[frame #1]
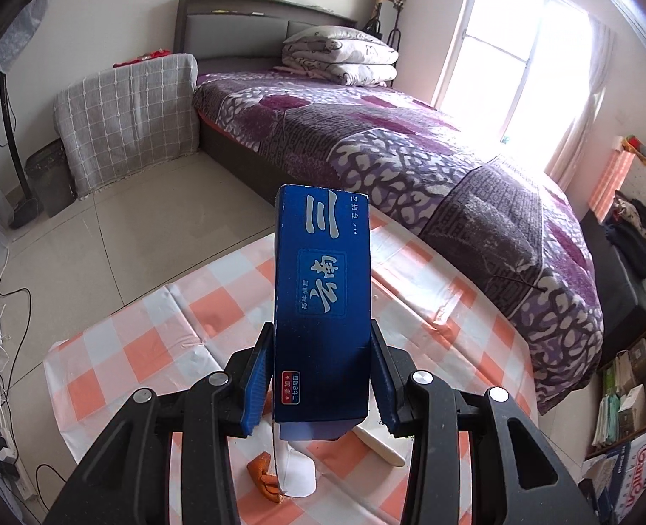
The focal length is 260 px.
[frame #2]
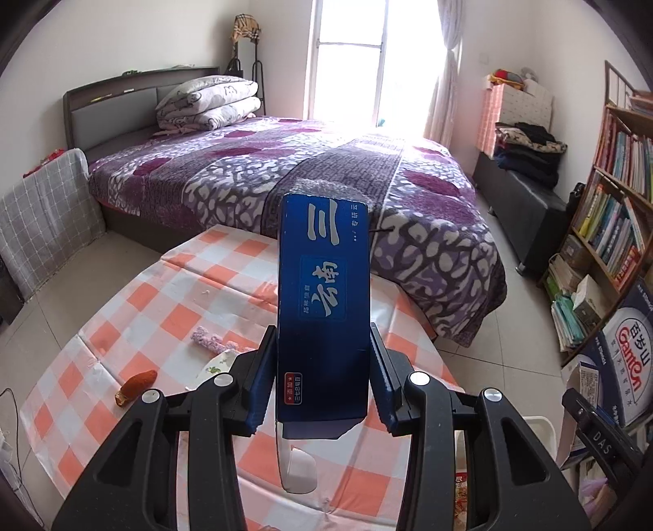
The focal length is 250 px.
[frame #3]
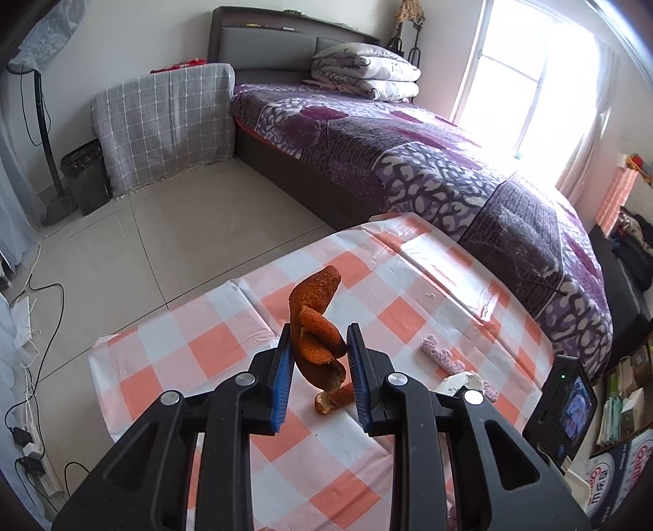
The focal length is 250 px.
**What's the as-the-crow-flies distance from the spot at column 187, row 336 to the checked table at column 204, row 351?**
approx. 3.2 cm

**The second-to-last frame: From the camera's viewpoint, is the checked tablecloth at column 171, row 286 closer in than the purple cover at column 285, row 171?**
yes

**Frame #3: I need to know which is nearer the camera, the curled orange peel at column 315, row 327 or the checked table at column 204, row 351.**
the curled orange peel

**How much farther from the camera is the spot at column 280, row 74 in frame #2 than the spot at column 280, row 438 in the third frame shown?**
180.8 cm

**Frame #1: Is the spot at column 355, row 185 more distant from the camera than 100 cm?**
no

